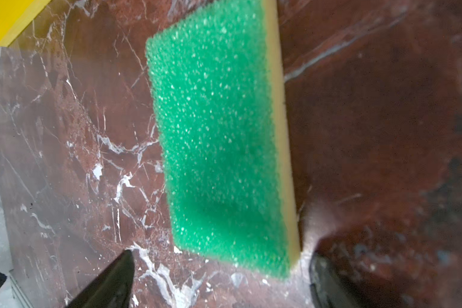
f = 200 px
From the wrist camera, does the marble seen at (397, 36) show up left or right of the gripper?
right
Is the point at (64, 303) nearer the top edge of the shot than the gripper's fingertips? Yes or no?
no
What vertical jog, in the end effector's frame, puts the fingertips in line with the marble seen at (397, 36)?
up: 8.7 centimetres
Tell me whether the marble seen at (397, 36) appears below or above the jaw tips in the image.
above
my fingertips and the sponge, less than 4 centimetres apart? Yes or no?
no
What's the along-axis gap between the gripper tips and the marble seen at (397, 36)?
approximately 1.8 centimetres
